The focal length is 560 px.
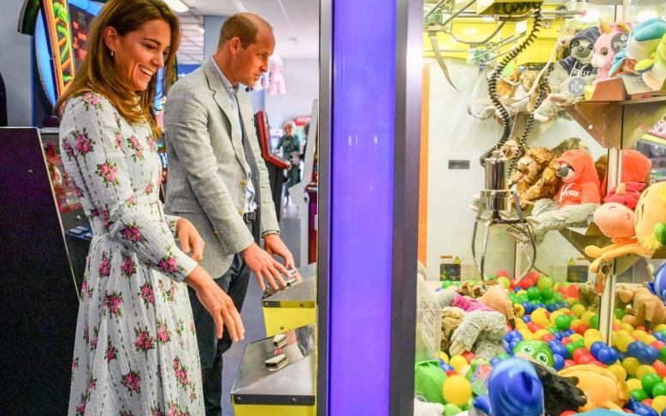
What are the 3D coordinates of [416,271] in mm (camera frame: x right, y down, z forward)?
(166, 125, 1106)

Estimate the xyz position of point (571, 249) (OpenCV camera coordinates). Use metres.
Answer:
(1.32, 0.23, 3.07)

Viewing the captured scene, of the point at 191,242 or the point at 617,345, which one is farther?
the point at 617,345

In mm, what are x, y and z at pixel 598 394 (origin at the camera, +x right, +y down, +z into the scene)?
(883, 618, 1853)

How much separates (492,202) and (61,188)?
1.64m

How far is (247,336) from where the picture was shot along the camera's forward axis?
150 inches

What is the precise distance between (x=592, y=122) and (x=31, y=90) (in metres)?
2.46

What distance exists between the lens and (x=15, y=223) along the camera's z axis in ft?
7.18

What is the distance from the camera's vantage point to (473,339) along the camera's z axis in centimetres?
210

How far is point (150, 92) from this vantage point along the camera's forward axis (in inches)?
62.2

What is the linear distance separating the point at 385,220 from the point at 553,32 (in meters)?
2.07

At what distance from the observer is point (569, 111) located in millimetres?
2404

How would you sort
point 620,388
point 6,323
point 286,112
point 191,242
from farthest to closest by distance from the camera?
point 286,112, point 6,323, point 620,388, point 191,242

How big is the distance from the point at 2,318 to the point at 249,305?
8.20 ft

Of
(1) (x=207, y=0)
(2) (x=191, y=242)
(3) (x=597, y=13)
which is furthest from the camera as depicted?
(1) (x=207, y=0)

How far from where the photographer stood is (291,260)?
178 centimetres

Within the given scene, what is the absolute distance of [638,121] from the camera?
2.25 meters

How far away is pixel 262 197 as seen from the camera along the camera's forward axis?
216 cm

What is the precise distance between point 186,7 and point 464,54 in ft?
20.6

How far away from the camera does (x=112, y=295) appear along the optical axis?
1.36 meters

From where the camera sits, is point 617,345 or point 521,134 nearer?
point 617,345

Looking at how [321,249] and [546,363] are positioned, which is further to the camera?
[546,363]

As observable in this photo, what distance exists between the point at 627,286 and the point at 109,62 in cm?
245
